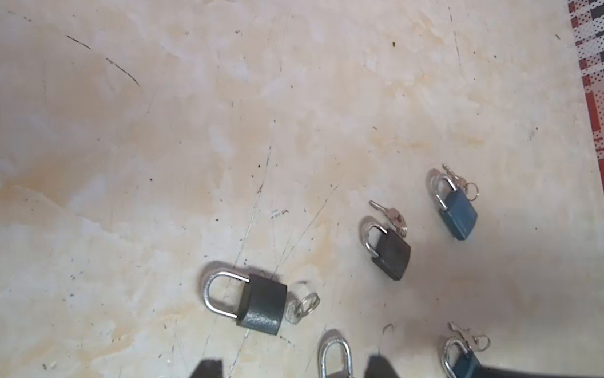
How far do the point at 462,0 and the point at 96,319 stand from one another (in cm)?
50.6

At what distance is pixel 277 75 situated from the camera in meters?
0.308

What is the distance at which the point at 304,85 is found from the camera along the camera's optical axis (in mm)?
321

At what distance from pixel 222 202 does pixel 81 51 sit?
12.5 centimetres

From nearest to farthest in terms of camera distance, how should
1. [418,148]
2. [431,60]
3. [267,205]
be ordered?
[267,205]
[418,148]
[431,60]

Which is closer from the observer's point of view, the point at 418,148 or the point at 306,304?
the point at 306,304

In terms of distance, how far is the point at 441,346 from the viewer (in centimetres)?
36.6

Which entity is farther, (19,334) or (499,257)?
(499,257)

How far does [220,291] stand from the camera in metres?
0.259

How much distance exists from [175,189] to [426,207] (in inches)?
9.64

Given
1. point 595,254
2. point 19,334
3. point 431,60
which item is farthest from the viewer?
point 595,254

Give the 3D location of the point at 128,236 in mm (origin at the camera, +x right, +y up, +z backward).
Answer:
(-104, -26, -231)

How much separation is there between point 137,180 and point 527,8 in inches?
24.17

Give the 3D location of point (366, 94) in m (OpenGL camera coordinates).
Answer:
(0.061, 0.084, -0.361)

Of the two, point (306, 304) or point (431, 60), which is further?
point (431, 60)

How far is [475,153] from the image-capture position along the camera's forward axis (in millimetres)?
443

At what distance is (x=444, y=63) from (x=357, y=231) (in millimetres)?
230

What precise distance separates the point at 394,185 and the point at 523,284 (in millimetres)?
218

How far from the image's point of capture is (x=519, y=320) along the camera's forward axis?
442mm

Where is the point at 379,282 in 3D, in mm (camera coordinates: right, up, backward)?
(66, -73, -336)

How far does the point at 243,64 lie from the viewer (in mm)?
291

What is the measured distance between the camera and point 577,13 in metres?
0.717

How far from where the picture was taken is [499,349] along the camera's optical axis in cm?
41.3
